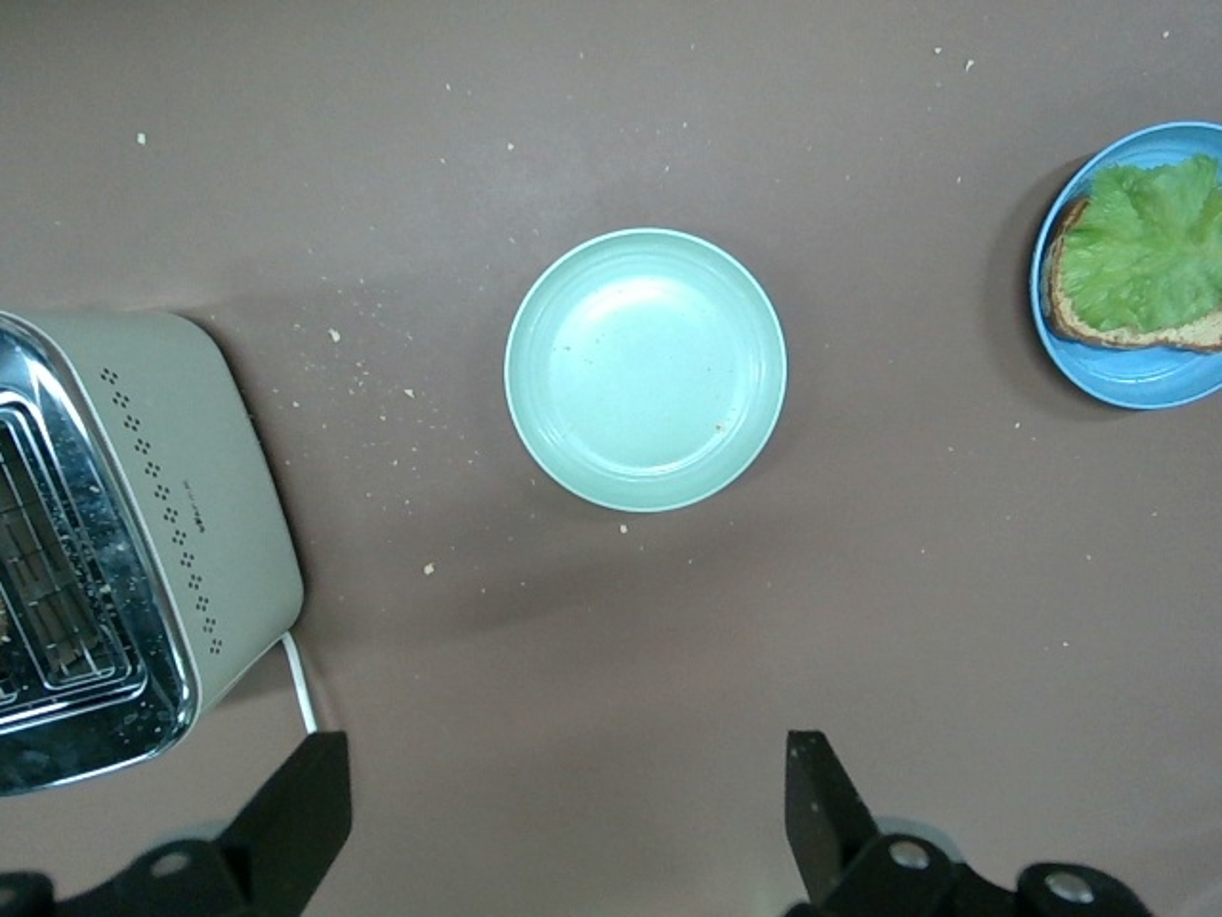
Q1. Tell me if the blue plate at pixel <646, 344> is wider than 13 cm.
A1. Yes

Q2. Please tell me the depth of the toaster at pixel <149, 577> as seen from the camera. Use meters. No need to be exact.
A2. Around 0.38 m

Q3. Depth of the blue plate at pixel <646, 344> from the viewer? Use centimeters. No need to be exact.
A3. Around 53 cm

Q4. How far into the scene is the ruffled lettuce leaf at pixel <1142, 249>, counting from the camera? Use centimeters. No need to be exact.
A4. Around 51 cm

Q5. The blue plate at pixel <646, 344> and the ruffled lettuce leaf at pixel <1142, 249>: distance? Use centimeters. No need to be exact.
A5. Around 35 cm

